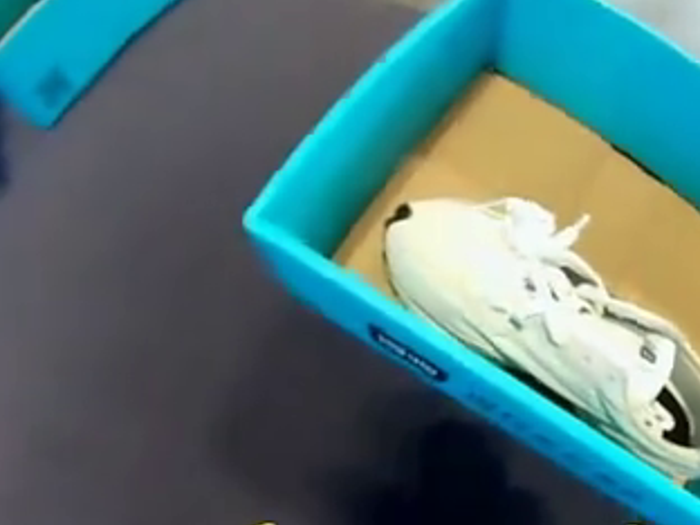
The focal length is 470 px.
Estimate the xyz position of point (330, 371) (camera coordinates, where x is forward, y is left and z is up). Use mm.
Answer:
(354, 15, -82)

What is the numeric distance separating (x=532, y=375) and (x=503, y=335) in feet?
0.11

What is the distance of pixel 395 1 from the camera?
1.611 feet

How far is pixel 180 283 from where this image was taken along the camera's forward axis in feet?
1.29

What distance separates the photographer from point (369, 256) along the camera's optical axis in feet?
1.24

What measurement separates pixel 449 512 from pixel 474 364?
6.66 inches

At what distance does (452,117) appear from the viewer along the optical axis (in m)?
0.41

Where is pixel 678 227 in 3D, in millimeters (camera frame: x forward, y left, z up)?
(362, -297, 47)

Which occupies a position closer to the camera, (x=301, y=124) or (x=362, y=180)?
(x=362, y=180)

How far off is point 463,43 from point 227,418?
1.134ft

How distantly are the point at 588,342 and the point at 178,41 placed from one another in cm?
54.0

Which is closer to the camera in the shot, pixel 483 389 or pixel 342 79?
pixel 483 389

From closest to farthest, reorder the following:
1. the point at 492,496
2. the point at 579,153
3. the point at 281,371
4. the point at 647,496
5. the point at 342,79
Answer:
the point at 647,496 < the point at 492,496 < the point at 281,371 < the point at 579,153 < the point at 342,79

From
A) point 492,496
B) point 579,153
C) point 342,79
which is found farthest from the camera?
point 342,79

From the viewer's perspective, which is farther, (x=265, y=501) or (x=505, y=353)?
(x=265, y=501)

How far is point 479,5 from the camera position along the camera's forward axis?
317 millimetres

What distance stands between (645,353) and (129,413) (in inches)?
15.53

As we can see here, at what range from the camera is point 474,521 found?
11.99 inches

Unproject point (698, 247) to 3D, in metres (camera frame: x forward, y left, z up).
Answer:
(0.354, -0.318, 0.029)

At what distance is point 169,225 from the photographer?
0.41 meters

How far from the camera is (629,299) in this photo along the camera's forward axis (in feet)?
1.13

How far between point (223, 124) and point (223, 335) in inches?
8.21

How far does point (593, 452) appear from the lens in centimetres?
20.1
